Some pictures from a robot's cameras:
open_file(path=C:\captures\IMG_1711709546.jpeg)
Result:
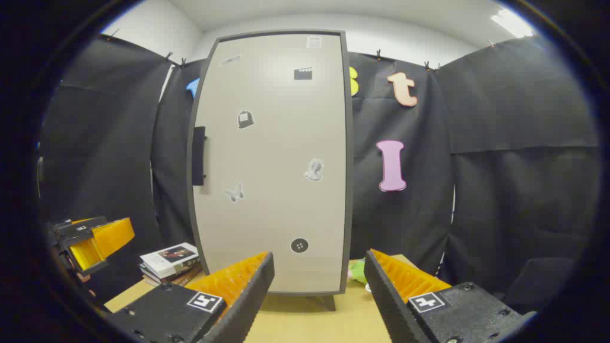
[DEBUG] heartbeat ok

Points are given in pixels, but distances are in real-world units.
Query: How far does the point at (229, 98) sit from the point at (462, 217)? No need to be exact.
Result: Approximately 132 centimetres.
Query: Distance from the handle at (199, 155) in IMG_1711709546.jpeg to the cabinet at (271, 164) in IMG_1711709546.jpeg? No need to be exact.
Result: Approximately 17 centimetres.
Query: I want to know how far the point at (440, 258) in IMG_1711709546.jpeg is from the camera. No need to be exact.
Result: Approximately 94 centimetres.
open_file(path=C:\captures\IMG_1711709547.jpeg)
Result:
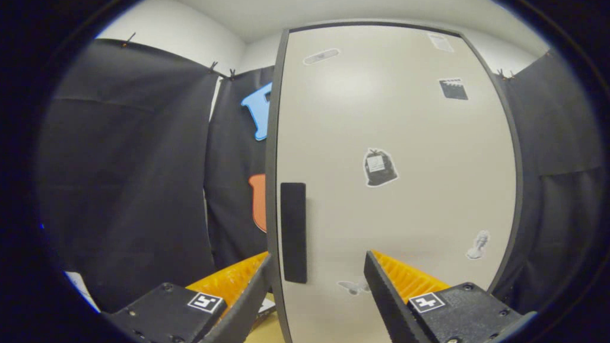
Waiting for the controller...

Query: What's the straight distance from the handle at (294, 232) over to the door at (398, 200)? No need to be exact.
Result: Approximately 13 centimetres.
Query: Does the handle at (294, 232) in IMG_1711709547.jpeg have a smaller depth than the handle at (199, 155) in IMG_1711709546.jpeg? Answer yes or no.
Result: Yes.
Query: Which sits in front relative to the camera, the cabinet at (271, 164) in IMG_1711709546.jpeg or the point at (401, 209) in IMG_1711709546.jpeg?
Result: The cabinet at (271, 164) in IMG_1711709546.jpeg.
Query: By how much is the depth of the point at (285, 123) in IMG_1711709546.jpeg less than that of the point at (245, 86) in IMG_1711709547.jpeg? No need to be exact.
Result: 59 centimetres.
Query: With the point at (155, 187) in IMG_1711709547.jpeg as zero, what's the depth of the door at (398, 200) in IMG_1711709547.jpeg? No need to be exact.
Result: Approximately -48 centimetres.
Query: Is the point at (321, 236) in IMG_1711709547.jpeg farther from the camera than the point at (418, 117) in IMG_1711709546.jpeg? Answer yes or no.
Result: No.
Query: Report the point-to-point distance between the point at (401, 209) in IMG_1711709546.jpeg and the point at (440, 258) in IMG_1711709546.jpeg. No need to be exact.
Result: Approximately 59 centimetres.
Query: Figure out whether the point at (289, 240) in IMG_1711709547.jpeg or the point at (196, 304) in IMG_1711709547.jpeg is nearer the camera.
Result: The point at (196, 304) in IMG_1711709547.jpeg.
